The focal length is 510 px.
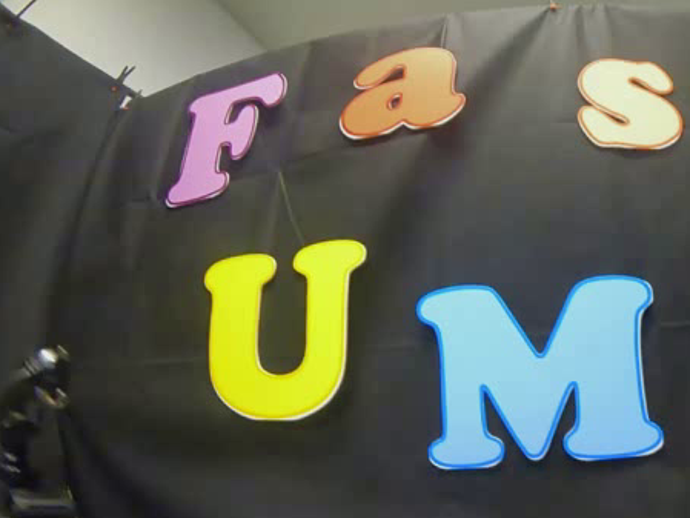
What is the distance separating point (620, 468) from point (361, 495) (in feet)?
1.294

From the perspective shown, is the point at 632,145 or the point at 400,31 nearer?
the point at 632,145

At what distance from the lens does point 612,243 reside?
630mm

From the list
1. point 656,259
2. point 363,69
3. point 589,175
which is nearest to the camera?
point 656,259

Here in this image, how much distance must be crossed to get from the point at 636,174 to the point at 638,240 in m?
0.126

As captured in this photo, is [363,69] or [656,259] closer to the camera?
[656,259]

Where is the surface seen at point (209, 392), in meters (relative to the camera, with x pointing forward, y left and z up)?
(0.824, 0.257, -0.239)

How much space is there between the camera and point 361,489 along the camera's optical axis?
0.678 meters

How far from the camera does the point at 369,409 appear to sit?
0.705 meters

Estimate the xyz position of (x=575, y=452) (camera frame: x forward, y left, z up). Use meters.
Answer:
(0.564, -0.302, -0.301)

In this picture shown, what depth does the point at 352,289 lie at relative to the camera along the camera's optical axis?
76.5 centimetres

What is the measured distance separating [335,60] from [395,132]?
0.924ft

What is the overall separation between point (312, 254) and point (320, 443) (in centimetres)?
33.2

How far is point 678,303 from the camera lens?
56.5 cm

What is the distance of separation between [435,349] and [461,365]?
0.152 ft

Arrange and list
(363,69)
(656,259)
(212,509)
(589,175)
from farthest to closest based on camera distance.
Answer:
1. (363,69)
2. (212,509)
3. (589,175)
4. (656,259)

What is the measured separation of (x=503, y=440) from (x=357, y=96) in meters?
0.718

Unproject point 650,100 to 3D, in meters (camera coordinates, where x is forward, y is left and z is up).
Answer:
(0.675, -0.465, 0.331)

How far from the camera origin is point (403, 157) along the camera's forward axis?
798 millimetres

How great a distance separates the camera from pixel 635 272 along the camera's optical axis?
0.604m

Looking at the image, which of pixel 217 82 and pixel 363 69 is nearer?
pixel 363 69

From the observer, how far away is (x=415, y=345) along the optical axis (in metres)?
0.703

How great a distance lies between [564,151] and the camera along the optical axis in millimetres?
700
